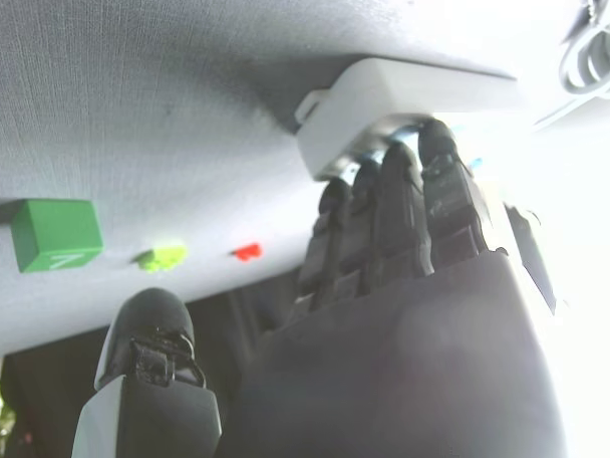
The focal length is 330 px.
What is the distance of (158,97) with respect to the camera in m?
0.139

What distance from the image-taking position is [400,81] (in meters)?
0.161

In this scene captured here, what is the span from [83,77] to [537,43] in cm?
25.1

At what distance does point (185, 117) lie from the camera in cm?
15.7

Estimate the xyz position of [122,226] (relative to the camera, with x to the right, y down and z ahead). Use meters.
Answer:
(-0.130, -0.001, 0.247)

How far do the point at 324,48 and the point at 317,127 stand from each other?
4.1cm

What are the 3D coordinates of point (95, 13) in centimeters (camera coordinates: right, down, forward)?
(-5.8, -6.0, 9.7)

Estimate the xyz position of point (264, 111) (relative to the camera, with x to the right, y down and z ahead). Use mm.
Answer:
(-21, -61, 178)

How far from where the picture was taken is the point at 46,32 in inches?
3.82

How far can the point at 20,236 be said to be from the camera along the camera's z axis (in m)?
0.174

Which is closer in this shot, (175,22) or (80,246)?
(175,22)

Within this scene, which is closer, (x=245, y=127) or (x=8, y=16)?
(x=8, y=16)

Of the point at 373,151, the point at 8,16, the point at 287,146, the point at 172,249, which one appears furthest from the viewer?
the point at 172,249

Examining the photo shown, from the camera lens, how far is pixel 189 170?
20.6 centimetres

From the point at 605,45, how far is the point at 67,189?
1.147ft

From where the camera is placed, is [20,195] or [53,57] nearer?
[53,57]

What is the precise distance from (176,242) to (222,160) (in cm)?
15.2

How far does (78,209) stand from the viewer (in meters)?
0.186

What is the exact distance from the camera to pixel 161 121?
154 mm

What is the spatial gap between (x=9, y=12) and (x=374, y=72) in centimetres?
13.0

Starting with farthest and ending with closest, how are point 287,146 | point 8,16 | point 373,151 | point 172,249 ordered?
point 172,249, point 287,146, point 373,151, point 8,16

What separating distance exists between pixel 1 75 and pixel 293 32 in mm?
95

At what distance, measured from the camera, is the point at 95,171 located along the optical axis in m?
0.171
